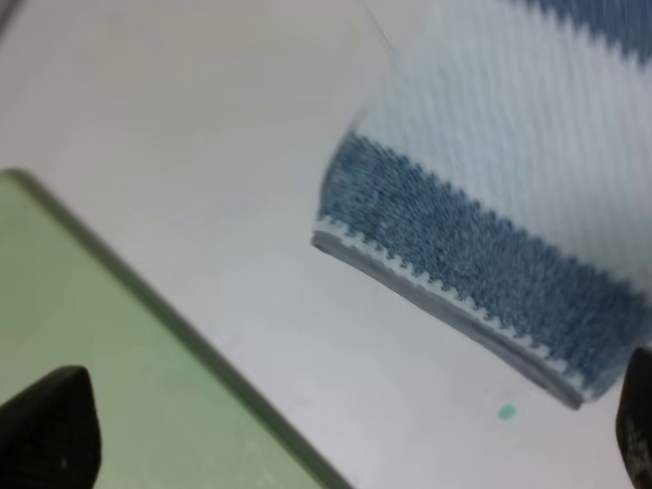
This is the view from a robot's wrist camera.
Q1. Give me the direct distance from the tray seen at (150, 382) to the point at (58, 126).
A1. 7.0in

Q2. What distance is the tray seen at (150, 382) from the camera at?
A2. 14.9in

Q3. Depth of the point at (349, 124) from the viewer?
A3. 14.0in

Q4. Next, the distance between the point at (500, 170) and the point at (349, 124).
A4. 3.7in

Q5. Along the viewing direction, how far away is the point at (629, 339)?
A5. 11.0in

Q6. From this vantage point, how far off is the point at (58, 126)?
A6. 16.5in

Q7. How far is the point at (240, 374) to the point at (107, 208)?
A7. 5.4in

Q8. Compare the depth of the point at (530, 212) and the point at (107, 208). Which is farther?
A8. the point at (107, 208)

